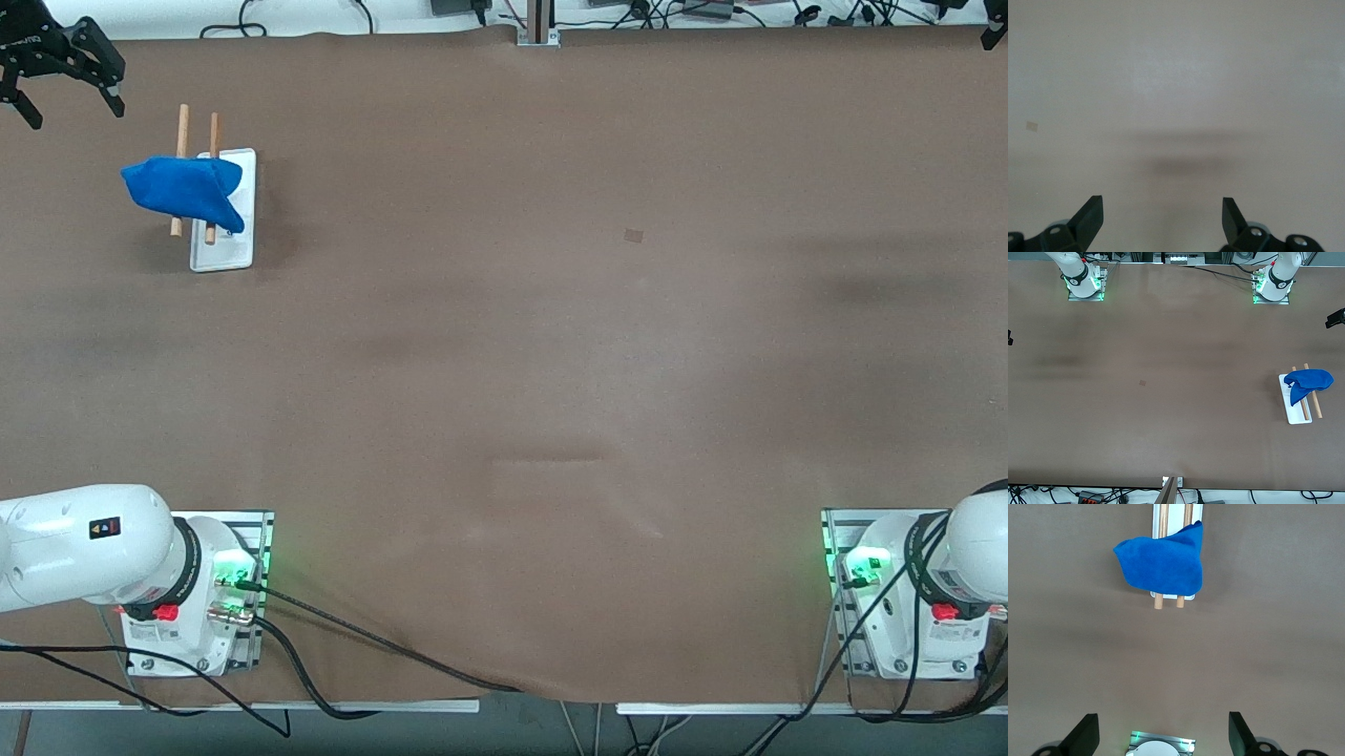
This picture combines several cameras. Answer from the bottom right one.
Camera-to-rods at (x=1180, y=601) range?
Approx. 0.435 m.

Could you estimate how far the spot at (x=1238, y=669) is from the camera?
Approx. 0.582 m.

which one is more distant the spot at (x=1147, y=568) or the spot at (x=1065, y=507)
The spot at (x=1065, y=507).

